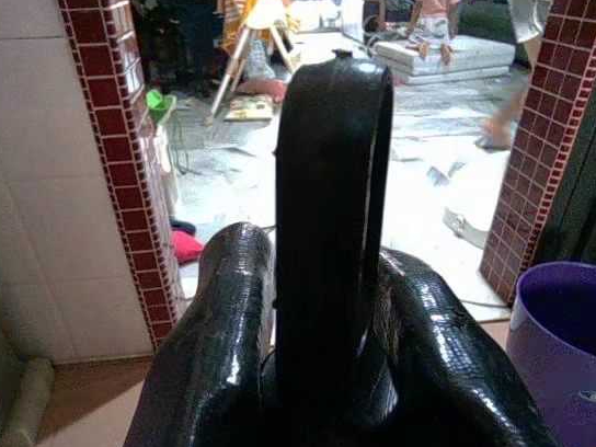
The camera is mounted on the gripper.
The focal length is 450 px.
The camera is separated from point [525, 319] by 80 centimeters.
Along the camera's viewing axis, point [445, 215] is 158 centimeters out.
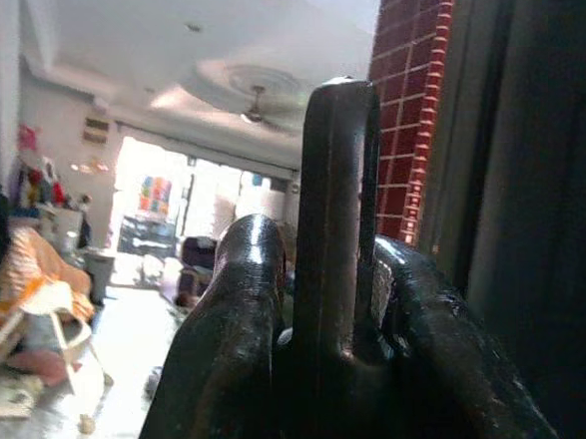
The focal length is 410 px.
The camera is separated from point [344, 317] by 6 centimeters.
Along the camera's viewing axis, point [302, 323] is 7 centimeters out.
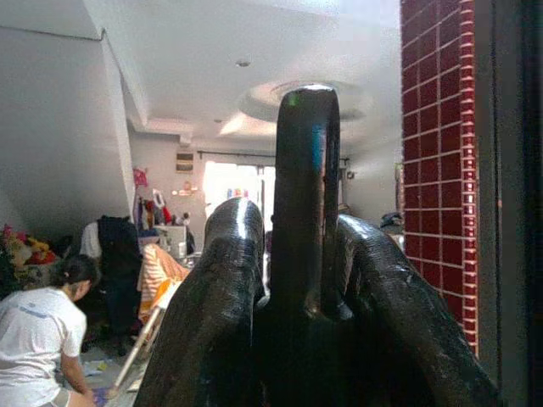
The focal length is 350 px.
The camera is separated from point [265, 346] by 7 centimeters.
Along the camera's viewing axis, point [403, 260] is 7 centimeters out.
